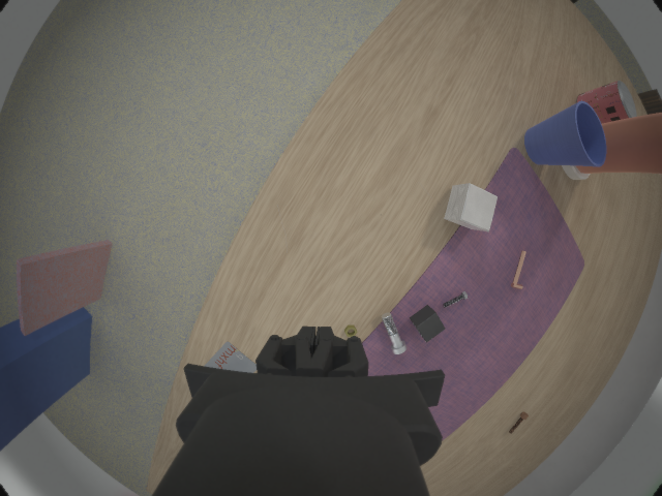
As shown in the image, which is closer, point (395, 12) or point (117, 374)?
point (395, 12)

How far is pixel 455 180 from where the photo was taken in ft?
0.873

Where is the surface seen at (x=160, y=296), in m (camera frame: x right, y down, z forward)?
(-0.874, 0.247, 1.079)

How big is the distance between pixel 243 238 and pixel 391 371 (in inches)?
9.79

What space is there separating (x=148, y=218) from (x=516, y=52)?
1443 mm

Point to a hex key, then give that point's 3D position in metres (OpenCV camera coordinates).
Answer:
(517,273), at (0.254, 0.035, 0.278)

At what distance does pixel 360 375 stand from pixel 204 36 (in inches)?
61.70

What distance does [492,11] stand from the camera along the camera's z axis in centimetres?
22.3

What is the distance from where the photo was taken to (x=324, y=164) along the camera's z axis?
261mm

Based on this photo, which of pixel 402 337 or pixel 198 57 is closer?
pixel 402 337

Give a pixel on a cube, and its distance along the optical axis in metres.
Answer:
(427, 322), 0.259 metres

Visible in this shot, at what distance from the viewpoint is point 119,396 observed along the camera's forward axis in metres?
1.189

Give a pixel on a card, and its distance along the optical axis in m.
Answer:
(231, 360), 0.291 m

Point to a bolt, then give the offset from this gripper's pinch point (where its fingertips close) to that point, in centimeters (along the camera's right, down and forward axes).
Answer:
(455, 300), offset (16.1, 0.3, 12.1)

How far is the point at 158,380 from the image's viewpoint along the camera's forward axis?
45.64 inches

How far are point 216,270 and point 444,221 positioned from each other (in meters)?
1.036

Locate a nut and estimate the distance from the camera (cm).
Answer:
(351, 328), 28.2 cm

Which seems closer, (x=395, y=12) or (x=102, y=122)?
(x=395, y=12)

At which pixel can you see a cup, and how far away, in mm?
[566, 141], 177 mm

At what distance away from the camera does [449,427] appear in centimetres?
32.2

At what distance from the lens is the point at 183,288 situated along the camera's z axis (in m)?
1.076

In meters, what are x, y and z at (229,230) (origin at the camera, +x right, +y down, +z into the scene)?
(-0.446, -0.075, 1.043)

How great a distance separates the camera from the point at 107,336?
3.648 feet
